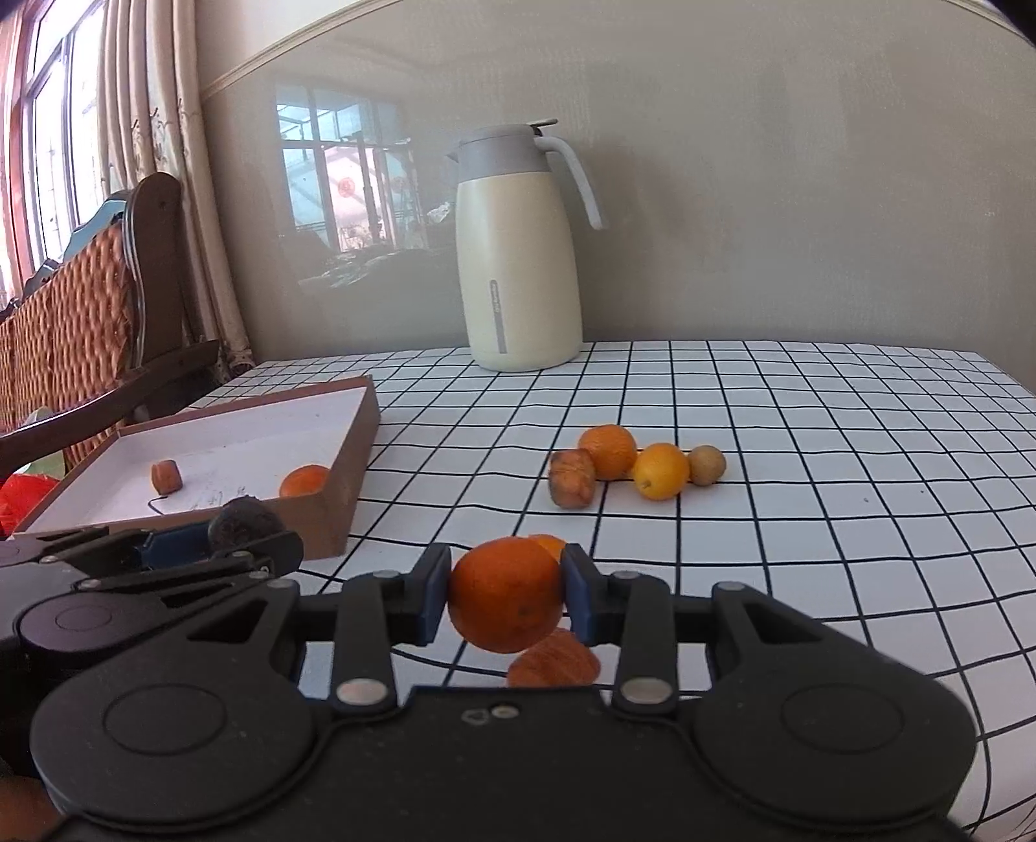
To crop away whatever lies beyond the small brown fruit at pixel [706, 465], on the side opposite the orange at pixel [507, 593], which edge of the image would you trim, right or left?
Right.

After mirroring the image top-to-bottom, which would appear higher, the small brown fruit at pixel [706, 465] or the orange at pixel [507, 593]?
The orange.

If the orange at pixel [507, 593] were shoved sideways into the small brown fruit at pixel [706, 465], which side of the orange at pixel [507, 593] would take the hit, right or left, as the camera sees it?
Right.

